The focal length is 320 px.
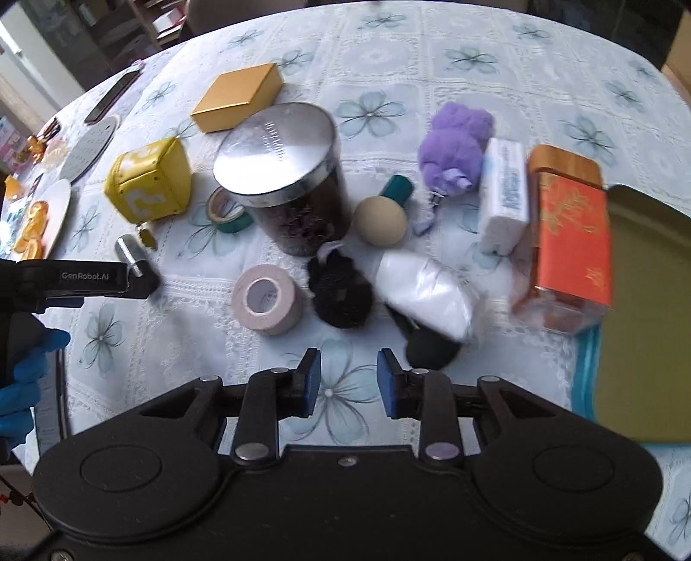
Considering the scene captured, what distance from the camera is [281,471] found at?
5.2 centimetres

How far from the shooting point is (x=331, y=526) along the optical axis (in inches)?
1.55

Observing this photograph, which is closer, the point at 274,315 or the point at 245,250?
the point at 274,315

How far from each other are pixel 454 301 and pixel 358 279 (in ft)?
0.209

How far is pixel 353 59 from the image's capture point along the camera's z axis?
352 millimetres

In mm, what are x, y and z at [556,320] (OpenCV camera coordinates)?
(136, 25, 178)

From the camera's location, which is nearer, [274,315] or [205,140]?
[274,315]

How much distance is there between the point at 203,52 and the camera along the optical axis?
0.457 m

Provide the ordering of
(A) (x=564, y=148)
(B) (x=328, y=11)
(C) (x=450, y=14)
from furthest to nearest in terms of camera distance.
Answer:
1. (B) (x=328, y=11)
2. (C) (x=450, y=14)
3. (A) (x=564, y=148)

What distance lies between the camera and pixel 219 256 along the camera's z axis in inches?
10.73

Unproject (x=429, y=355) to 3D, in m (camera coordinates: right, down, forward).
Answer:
(0.049, 0.044, 0.188)

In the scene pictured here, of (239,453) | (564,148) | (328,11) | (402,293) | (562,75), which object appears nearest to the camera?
(239,453)

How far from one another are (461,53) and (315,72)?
198 mm

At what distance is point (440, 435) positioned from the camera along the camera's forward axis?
63mm

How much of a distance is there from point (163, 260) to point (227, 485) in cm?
29.2

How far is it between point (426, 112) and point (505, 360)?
0.823ft

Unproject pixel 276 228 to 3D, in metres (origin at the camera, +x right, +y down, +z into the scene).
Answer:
(-0.048, -0.036, 0.211)

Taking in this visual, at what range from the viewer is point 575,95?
283 mm

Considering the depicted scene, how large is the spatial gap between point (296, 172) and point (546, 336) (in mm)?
204

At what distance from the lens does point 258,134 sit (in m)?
0.187

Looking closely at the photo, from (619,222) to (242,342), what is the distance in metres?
0.348

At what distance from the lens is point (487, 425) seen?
2.96 inches
